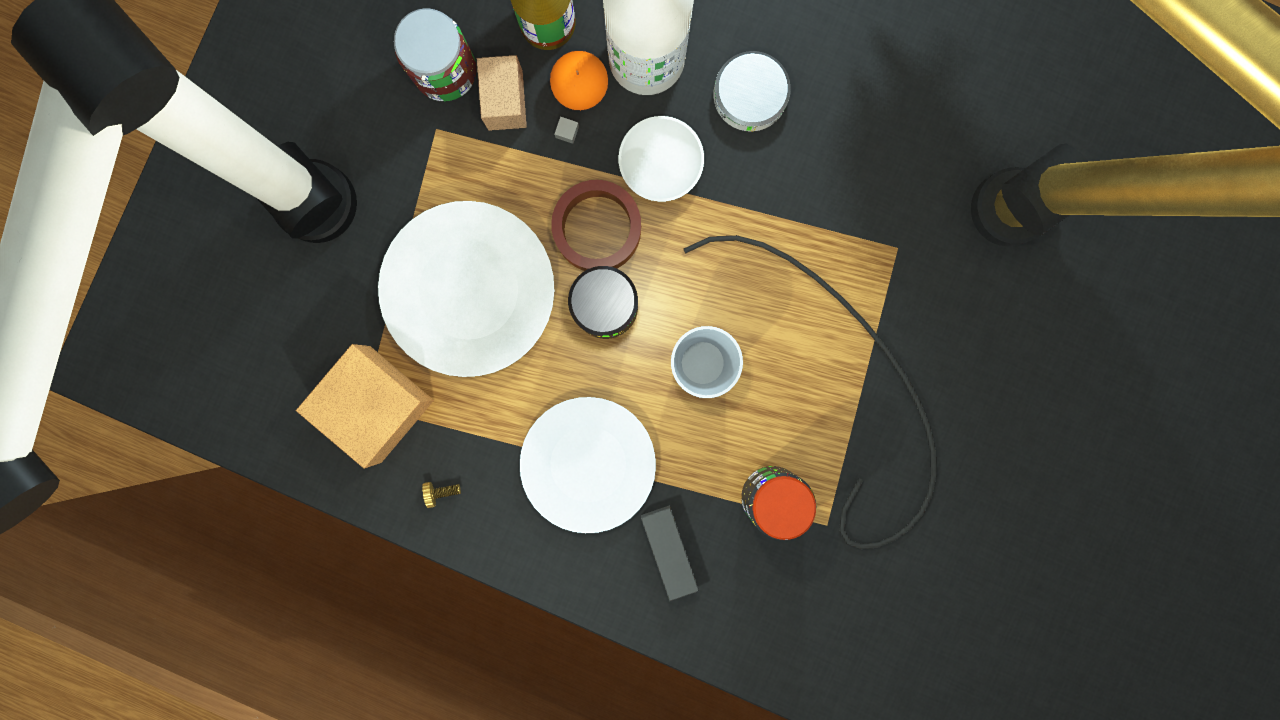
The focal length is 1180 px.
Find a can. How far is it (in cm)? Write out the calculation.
Location: (751, 91)
Edge pixels: (739, 129), (764, 53)
Span in the image = √((764 - 739)² + (129 - 53)²) = 80 px
True span ≈ 8.9 cm
Distance from the camera = focal length · true span / span in the image = 1180 · 8.9 / 80 = 131.3 cm
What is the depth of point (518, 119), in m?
1.31
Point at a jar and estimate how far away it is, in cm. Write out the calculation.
Location: (435, 54)
Edge pixels: (404, 70), (464, 39)
Span in the image = √((464 - 404)² + (70 - 39)²) = 68 px
True span ≈ 7.1 cm
Distance from the camera = focal length · true span / span in the image = 1180 · 7.1 / 68 = 123.2 cm
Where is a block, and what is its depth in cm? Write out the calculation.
Location: (669, 553)
Edge pixels: (655, 511), (684, 595)
Span in the image = √((684 - 655)² + (595 - 511)²) = 89 px
True span ≈ 9.9 cm
Distance from the camera = focal length · true span / span in the image = 1180 · 9.9 / 89 = 131.3 cm
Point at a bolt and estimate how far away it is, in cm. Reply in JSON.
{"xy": [438, 493], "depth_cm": 132.6}
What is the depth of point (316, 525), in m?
2.02
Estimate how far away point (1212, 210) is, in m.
0.90
